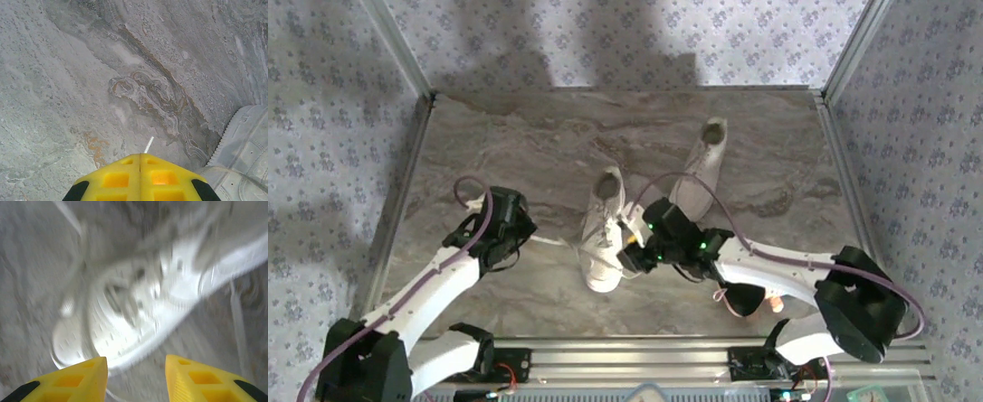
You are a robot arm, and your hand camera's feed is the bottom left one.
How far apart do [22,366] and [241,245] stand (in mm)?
300

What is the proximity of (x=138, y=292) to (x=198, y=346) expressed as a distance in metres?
0.089

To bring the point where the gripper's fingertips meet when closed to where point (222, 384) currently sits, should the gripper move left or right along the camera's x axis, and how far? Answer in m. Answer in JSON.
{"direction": "right", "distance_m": 0.032}

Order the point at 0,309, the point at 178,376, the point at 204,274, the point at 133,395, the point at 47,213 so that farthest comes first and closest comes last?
1. the point at 47,213
2. the point at 0,309
3. the point at 204,274
4. the point at 133,395
5. the point at 178,376

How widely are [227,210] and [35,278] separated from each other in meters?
0.279

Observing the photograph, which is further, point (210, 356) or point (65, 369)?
point (210, 356)

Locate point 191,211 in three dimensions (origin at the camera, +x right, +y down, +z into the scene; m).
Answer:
(0.078, -0.124, 0.224)

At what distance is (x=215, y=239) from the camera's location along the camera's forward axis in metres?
0.204

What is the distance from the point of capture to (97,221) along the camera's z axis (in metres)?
0.246

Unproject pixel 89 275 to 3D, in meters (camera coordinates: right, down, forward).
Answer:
(-0.060, -0.035, 0.218)

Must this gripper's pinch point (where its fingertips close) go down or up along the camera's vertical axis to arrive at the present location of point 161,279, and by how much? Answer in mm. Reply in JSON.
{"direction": "up", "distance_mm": 63}

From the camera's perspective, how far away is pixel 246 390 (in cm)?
5.7

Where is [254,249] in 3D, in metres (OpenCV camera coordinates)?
(0.141, -0.062, 0.192)

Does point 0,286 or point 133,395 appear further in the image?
point 0,286

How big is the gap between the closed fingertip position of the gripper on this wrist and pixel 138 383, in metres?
0.088

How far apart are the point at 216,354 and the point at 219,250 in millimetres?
123

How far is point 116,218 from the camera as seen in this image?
0.241 m

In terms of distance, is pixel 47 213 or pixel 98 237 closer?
pixel 98 237

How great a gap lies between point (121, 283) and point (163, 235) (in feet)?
0.288

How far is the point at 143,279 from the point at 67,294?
101 millimetres

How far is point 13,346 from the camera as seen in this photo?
8.02 inches

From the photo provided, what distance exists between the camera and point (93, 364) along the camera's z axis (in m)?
0.080

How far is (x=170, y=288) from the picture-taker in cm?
19.4

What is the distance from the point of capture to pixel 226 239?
20.2 cm

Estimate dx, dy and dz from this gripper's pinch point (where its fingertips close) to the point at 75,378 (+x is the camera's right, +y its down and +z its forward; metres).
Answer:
(-0.027, -0.001, -0.021)

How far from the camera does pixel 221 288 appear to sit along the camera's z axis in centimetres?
18.3

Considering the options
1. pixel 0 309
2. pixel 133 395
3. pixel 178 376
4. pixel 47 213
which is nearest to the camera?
pixel 178 376
